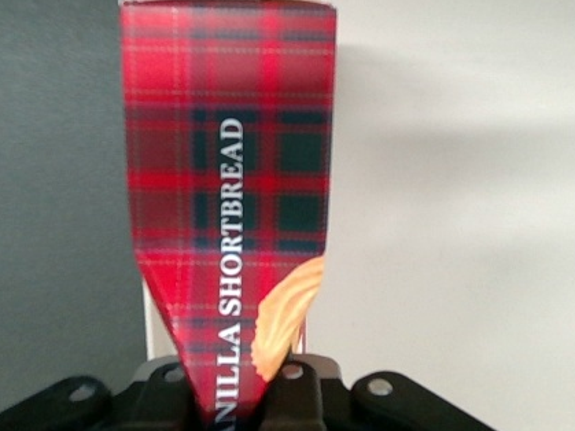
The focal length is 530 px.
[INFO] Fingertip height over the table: 10 centimetres
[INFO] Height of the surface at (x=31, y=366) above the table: 0 centimetres
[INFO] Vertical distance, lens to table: 25 centimetres
